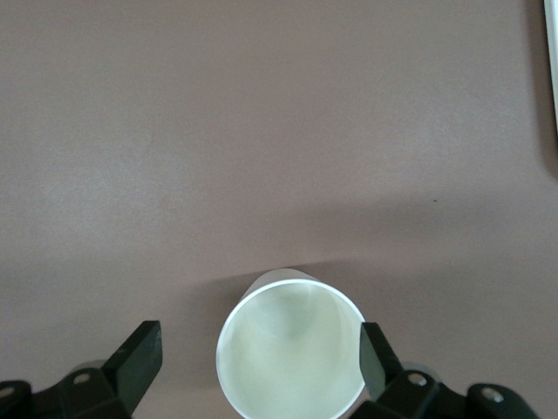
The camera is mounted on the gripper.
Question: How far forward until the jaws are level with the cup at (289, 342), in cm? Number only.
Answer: 7.6

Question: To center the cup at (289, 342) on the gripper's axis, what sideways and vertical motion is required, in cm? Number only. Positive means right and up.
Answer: (1.6, -3.8)

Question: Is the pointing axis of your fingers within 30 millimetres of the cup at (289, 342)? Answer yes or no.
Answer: no

